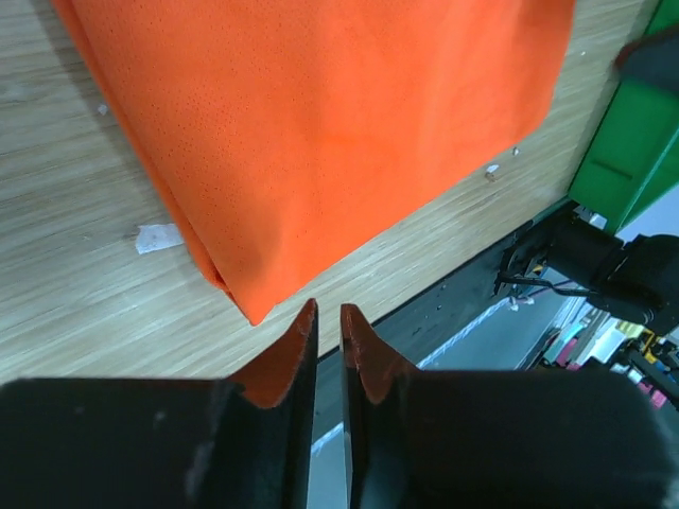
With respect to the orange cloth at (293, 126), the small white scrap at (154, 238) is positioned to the left in the frame.
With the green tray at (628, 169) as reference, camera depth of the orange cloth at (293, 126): closer.
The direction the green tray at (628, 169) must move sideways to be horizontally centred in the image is left.
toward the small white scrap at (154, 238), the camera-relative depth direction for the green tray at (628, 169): closer
